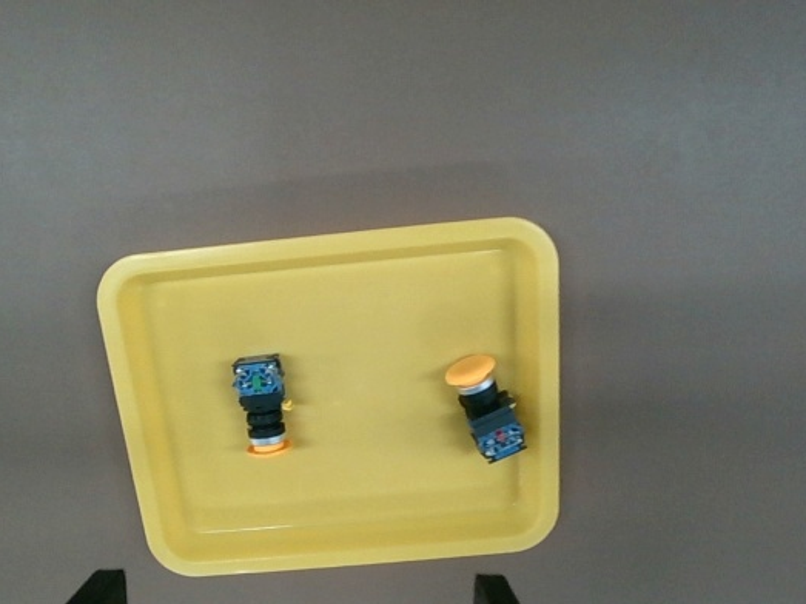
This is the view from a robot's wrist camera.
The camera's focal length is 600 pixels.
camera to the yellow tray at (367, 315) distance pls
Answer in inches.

It's about 18.1 in away.

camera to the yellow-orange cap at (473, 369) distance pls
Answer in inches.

It's about 17.5 in away.

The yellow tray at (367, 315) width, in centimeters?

Something like 33.0 cm.

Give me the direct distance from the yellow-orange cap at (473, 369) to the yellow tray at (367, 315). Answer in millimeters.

That's roughly 90 mm.

